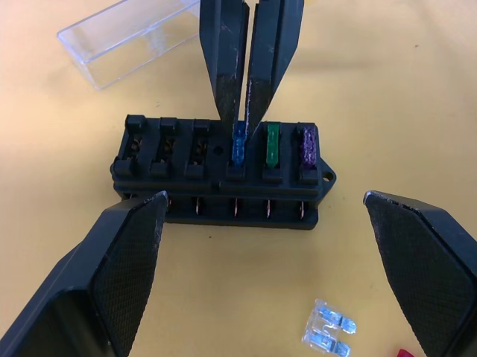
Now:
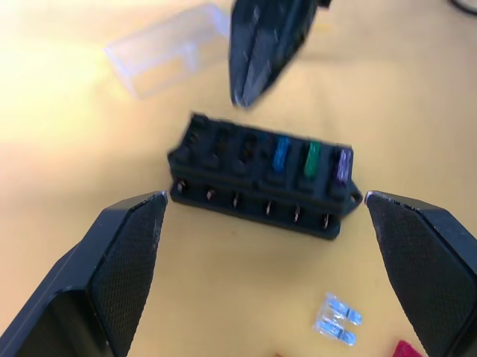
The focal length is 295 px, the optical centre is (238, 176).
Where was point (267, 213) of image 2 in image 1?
[235, 214]
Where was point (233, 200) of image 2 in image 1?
[195, 206]
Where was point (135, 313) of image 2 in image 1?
on the gripper
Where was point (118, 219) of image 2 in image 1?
on the gripper
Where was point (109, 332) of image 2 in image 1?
on the gripper
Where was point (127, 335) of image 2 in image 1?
on the gripper
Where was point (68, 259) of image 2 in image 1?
on the gripper
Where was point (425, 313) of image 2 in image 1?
on the gripper
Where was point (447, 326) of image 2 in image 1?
on the gripper
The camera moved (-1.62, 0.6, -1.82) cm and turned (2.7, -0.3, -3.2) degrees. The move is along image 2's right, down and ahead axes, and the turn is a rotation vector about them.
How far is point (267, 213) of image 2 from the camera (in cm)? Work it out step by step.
Match in image 1: (235, 214)
Lens distortion: small
Without the rotation = (235, 214) rotated by (-2.7, 0.3, 3.2) degrees = (234, 228)
Disparity in x = 234 − 267 = -33 px
Pixels from centre = 234 − 238 = -4 px
Depth = (focal length × move right − pixels from centre × move ahead) / disparity = (295 × (-1.62) − (-4) × (-1.82)) / (-33) = (-477.9 − 7.28) / (-33) = -485.18 / (-33) = 14.7 cm
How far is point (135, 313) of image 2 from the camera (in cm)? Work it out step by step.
Match in image 1: it moves with the camera, so can't triangulate
Depth by eye ≈ 7.5 cm
